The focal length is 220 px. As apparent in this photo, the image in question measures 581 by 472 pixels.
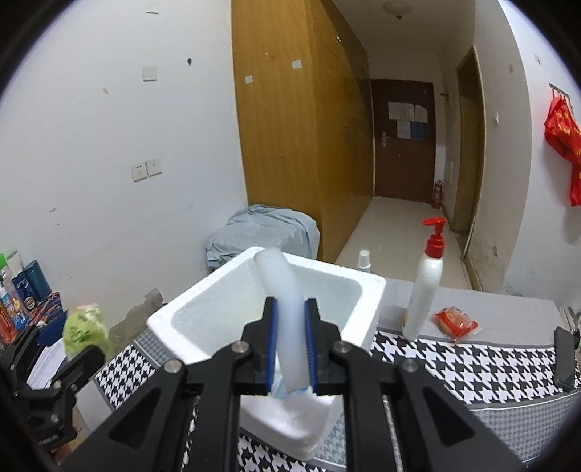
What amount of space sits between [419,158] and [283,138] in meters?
2.77

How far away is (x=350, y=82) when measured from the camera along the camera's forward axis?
169.8cm

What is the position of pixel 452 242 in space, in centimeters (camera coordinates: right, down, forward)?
(180.2, -4.9, 201.2)

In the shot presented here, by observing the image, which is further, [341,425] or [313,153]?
[313,153]

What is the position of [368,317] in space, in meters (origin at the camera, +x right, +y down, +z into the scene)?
(0.064, 0.058, 0.169)

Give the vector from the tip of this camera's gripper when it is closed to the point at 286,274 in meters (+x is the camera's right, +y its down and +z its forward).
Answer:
(-0.004, -0.019, 0.011)

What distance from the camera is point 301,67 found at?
39.86 inches

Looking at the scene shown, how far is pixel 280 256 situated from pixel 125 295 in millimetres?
1122

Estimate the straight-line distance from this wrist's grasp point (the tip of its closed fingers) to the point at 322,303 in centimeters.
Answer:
13.1

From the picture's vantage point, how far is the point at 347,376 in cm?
6.6

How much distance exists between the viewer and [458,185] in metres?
1.99

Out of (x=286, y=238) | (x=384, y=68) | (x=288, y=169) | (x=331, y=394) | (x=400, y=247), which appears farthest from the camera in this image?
(x=384, y=68)

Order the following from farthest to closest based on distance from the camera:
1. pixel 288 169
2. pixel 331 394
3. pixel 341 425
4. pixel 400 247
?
pixel 400 247, pixel 288 169, pixel 341 425, pixel 331 394

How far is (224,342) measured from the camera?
0.832 feet

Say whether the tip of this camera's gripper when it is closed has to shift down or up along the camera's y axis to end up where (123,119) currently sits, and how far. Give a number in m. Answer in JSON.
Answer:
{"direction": "up", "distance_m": 0.633}

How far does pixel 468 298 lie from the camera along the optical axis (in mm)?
354

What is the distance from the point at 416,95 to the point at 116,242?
4.00 m

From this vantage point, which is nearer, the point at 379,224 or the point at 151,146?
the point at 151,146

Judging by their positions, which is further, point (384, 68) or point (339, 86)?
point (384, 68)

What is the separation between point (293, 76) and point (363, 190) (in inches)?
75.84

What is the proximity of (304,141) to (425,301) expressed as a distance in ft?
4.02

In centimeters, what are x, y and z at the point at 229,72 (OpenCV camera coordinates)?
(-43.2, -122.6, 115.5)

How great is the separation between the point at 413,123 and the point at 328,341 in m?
3.82

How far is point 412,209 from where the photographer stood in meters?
2.99

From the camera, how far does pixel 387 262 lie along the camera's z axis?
184.8 centimetres

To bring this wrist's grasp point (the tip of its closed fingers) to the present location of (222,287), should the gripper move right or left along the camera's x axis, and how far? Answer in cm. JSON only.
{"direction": "left", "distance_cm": 7.9}

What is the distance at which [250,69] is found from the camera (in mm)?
1137
